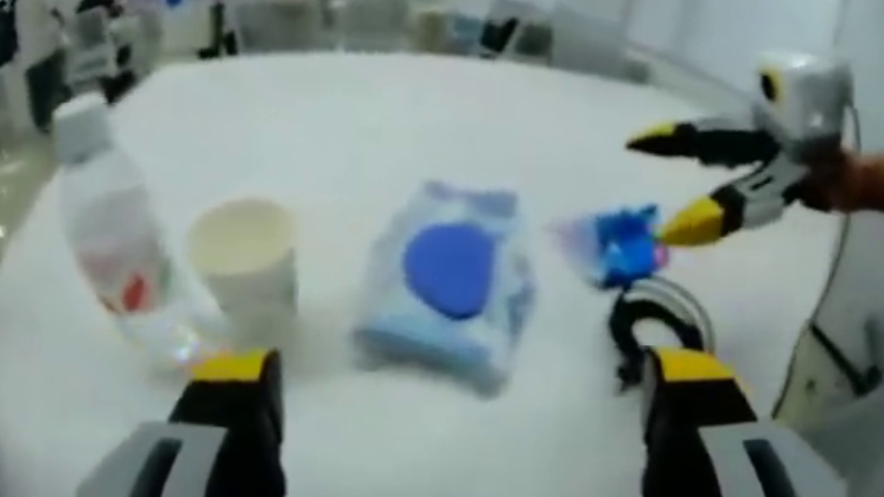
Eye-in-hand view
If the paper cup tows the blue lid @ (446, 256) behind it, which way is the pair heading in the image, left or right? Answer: left
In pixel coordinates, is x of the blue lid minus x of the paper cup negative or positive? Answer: positive
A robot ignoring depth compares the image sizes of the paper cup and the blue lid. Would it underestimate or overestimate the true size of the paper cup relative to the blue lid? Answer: overestimate
